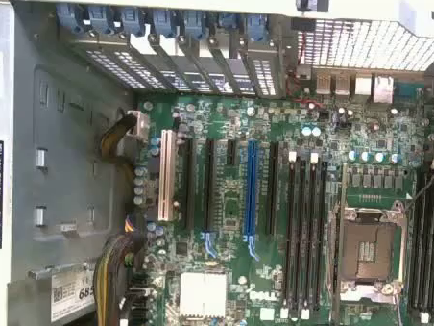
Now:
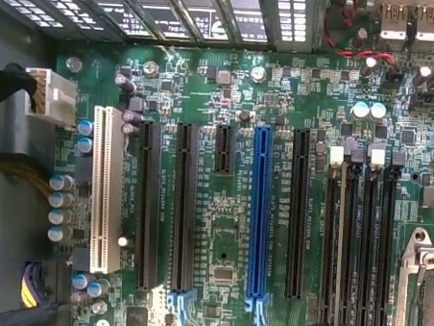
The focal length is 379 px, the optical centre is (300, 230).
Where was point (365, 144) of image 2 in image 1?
[309, 150]
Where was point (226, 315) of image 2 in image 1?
[232, 247]
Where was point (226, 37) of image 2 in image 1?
[232, 90]
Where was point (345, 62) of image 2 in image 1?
[299, 105]
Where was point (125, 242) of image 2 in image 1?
[177, 204]
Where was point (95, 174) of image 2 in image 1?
[161, 167]
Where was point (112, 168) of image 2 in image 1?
[170, 164]
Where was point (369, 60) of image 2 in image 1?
[310, 104]
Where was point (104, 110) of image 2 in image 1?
[166, 132]
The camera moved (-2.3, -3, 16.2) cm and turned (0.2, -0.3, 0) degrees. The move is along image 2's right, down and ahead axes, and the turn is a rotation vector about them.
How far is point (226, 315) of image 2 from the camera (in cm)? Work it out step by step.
Same point in image 1: (232, 247)
Lens distortion: small
Without the rotation = (232, 247) rotated by (-0.2, 0.3, 0) degrees = (234, 248)
Shift in y = 248 − 315 = -67 px
Pixels from centre = 248 − 230 = 18 px
Depth = (focal length × move down − pixels from centre × move ahead) / shift = (379 × (-3) − 18 × 16.2) / (-67) = (-1137 − 291.6) / (-67) = -1428.6 / (-67) = 21.3 cm
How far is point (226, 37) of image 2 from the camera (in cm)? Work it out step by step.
Same point in image 1: (232, 90)
Lens distortion: small
Without the rotation = (232, 90) rotated by (-0.2, 0.3, 0) degrees = (234, 92)
Shift in y = 92 − 37 = 55 px
Pixels from centre = 92 − 230 = -138 px
Depth = (focal length × move down − pixels from centre × move ahead) / shift = (379 × (-3) − (-138) × 16.2) / 55 = (-1137 − (-2235.6)) / 55 = 1098.6 / 55 = 20.0 cm
